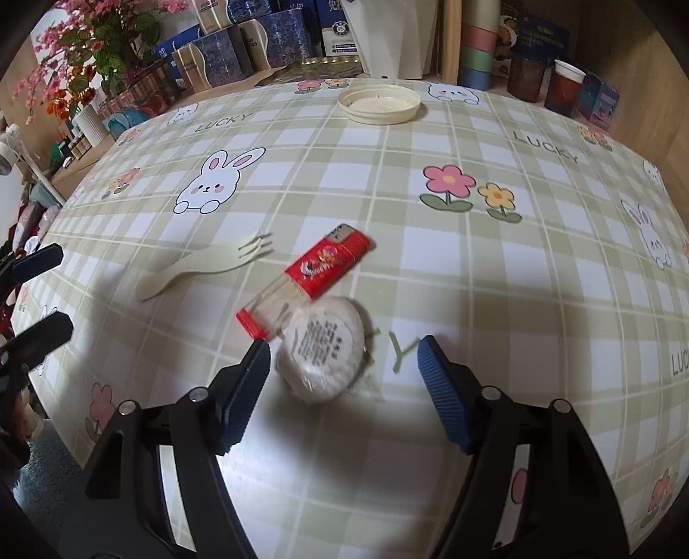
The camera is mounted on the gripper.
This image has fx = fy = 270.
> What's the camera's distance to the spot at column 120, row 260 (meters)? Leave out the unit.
0.183
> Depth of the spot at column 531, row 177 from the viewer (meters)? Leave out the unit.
0.181
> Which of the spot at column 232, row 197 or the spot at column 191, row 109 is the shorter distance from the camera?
spot at column 232, row 197
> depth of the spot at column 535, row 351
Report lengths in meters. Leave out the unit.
0.114
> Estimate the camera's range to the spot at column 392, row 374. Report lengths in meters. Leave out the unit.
0.120
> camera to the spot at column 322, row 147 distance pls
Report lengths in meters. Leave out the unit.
0.219
